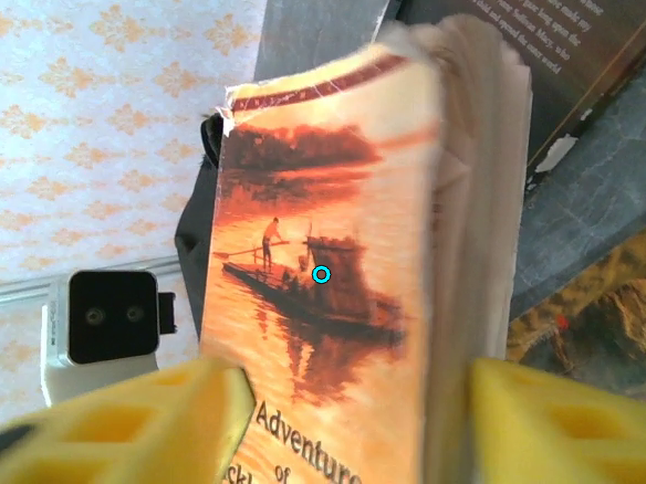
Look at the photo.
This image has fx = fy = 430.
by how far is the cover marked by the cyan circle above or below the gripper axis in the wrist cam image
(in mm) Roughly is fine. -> Nudge it 8 millimetres up.
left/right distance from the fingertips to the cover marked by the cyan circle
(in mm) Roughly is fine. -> For the cover marked by the cyan circle: 7 millimetres to the left.
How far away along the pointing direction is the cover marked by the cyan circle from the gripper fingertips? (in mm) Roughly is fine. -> About 28 millimetres, forward only.
